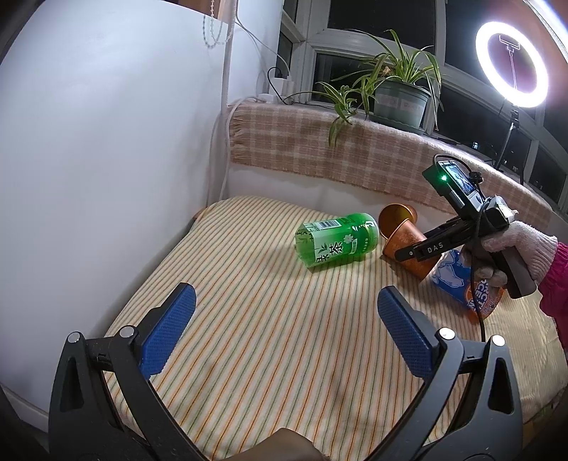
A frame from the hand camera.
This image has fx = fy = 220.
Please tell me whether point x=176, y=372 or point x=153, y=183 is farther from the camera. Point x=153, y=183.
Is point x=163, y=376 nearer the camera than point x=307, y=169 is? True or false? True.
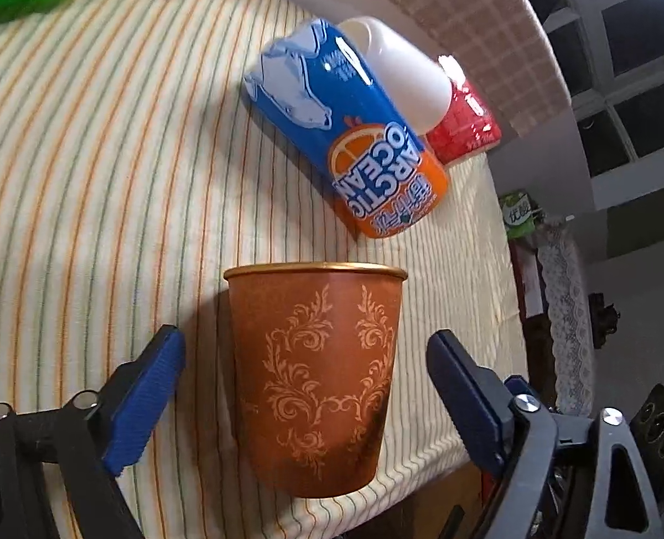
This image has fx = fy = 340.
Please tell me whether point x=304, y=526 or point x=90, y=153 is farther from the camera. Point x=304, y=526.
Is point x=231, y=57 nearer the camera than point x=276, y=369 is? True or false? False.
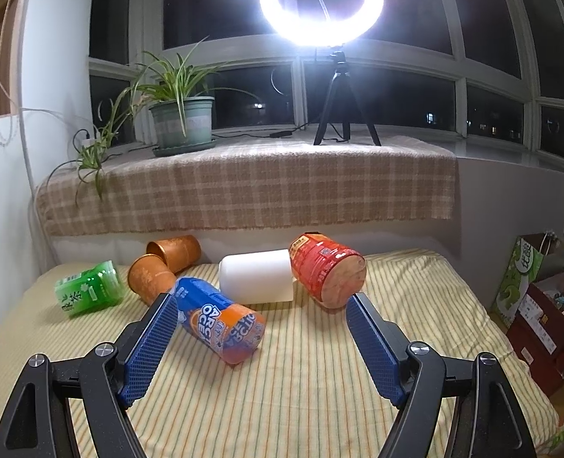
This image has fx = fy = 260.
Please tell me whether point x=317, y=342 or point x=268, y=139 is farther from the camera. Point x=268, y=139.
Is point x=190, y=323 nearer the camera than point x=260, y=155 is? True or false? True.
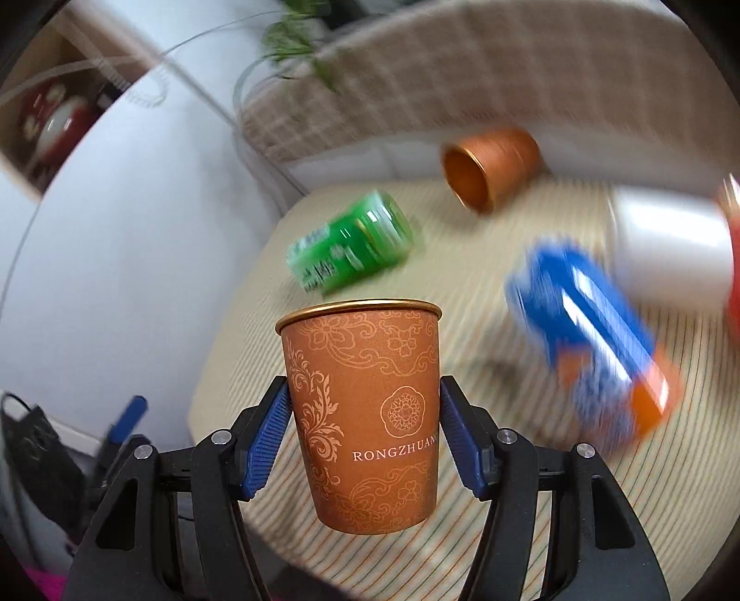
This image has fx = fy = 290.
Please tell me whether point x=469, y=203 or point x=425, y=379 is farther from the camera. Point x=469, y=203.
Is point x=222, y=449 nearer the camera than point x=483, y=337 is? True or false? True.
